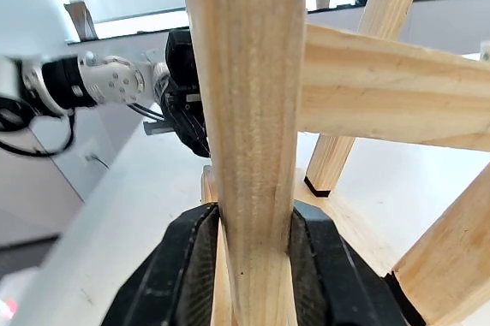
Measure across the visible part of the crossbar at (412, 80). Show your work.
Real size ≈ 3.2 cm
Opposite edges: (405, 141), (417, 47)
Size in pixels = √((417 − 405)² + (141 − 47)²) = 95 px
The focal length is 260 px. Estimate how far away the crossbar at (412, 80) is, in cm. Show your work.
Depth = focal length × real size / size in pixels = 260 × 3.2 / 95 = 8.8 cm
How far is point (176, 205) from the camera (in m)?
0.350
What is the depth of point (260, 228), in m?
0.090
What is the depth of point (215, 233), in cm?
9.3
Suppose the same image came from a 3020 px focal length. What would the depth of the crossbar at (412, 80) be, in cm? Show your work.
Depth = focal length × real size / size in pixels = 3020 × 3.2 / 95 = 101.7 cm
